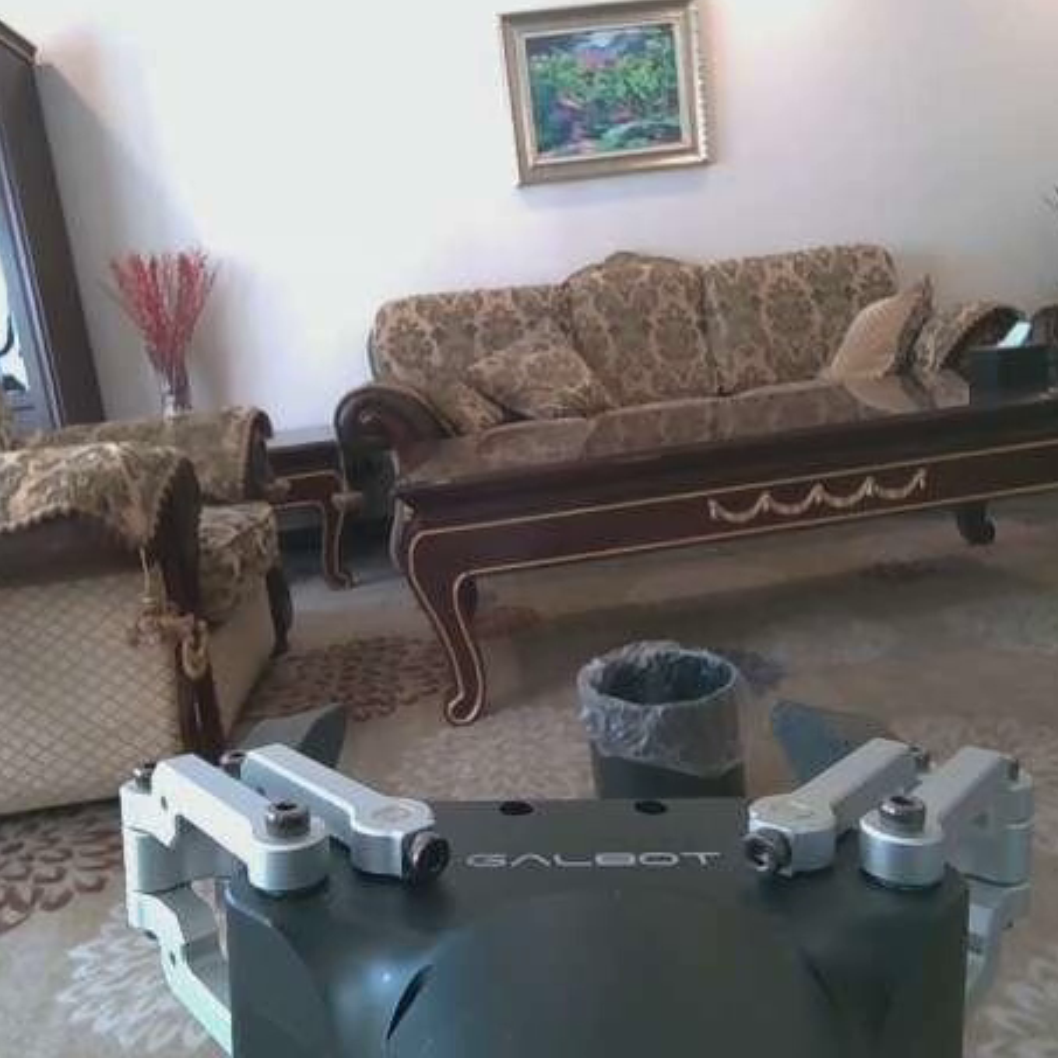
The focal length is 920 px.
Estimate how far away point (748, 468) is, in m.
1.827
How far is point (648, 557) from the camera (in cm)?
290.2
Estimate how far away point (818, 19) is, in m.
3.674
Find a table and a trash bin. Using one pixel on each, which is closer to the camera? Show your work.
Table: pixel (816, 437), depth ≈ 180.7 cm
Trash bin: pixel (664, 720), depth ≈ 118.8 cm
Depths: 118.8 < 180.7
Closer: trash bin
